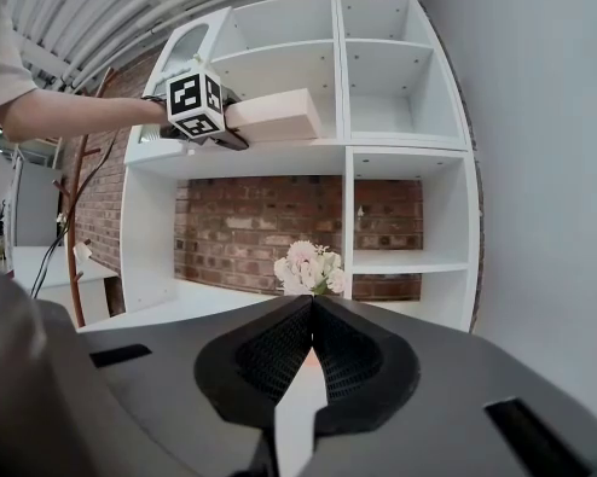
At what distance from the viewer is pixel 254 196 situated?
2.309 feet

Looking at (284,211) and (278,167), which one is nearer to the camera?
(278,167)

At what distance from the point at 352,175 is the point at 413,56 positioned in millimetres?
435

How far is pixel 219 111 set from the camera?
9.16 inches

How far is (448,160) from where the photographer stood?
306mm

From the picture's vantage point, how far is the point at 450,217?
0.36m

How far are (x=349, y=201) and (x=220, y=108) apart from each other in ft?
0.93

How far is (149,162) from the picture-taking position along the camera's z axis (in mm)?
457

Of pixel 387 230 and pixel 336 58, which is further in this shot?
pixel 387 230

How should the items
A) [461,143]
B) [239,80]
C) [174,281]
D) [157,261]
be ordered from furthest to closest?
[174,281]
[157,261]
[239,80]
[461,143]

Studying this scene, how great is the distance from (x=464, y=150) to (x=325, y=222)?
48.1 cm

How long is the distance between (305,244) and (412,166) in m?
0.32

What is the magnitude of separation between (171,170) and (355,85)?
72.4 cm

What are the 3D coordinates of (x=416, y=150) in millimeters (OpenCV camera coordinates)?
(243, -175, 302)

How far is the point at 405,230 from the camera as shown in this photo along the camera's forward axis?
1.985 feet

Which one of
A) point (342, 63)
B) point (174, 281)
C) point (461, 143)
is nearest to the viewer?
point (461, 143)

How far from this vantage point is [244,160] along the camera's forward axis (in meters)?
0.45

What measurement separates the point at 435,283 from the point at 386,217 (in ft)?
0.91

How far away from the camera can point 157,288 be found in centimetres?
64.5

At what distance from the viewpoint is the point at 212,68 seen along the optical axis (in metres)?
0.40

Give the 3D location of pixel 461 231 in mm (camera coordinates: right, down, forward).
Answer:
(362, -3, 324)

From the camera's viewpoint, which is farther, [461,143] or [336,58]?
[336,58]

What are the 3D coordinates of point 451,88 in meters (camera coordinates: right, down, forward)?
(0.371, -0.349, 0.262)
